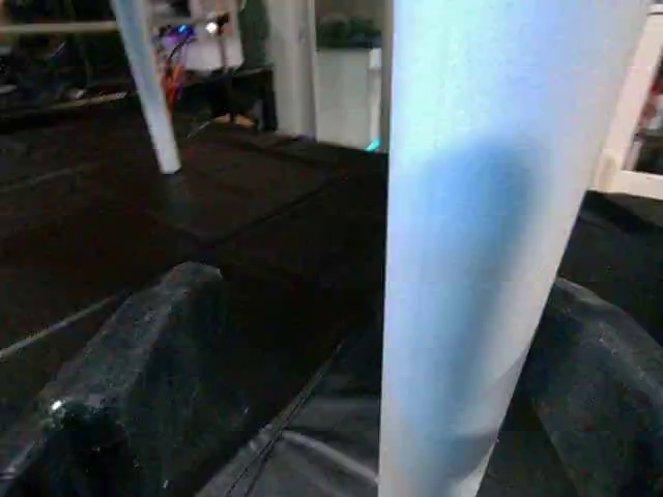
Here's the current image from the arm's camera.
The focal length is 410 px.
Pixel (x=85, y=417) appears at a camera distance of 58 millimeters.
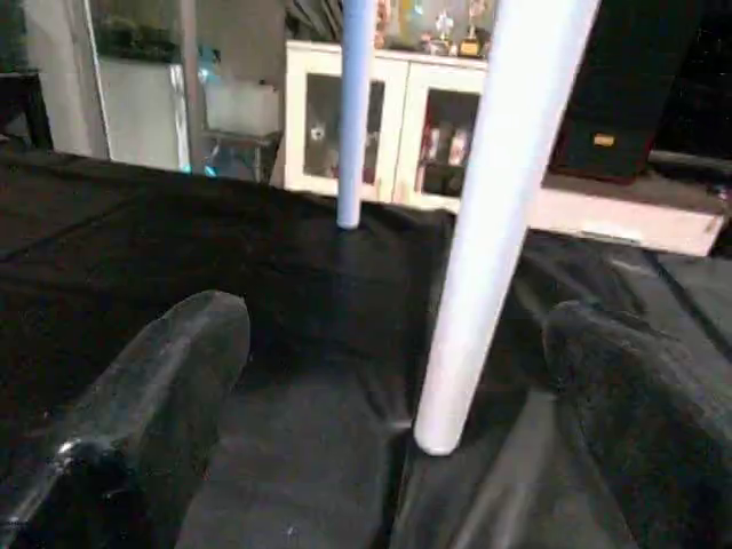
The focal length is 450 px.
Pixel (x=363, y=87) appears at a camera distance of 507 millimeters.
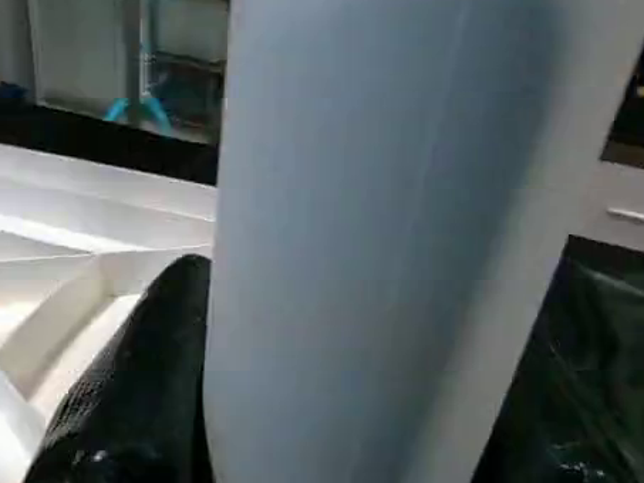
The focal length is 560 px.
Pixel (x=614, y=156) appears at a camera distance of 1297 millimeters.
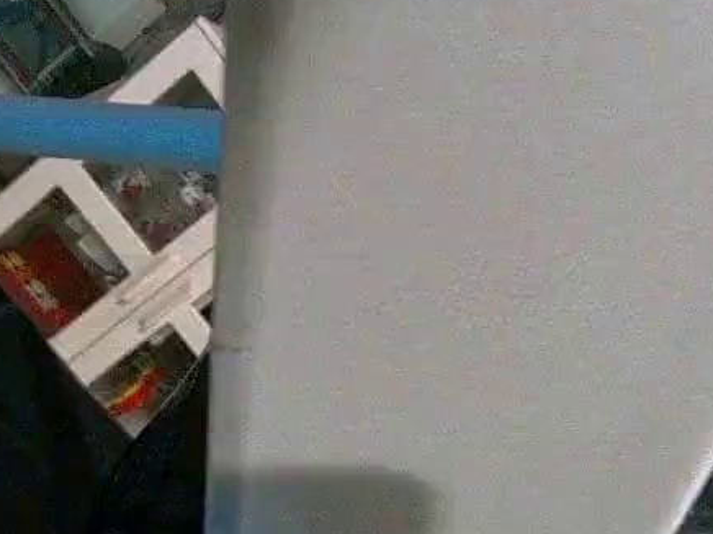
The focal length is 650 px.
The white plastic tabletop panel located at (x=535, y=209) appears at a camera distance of 52 millimeters.
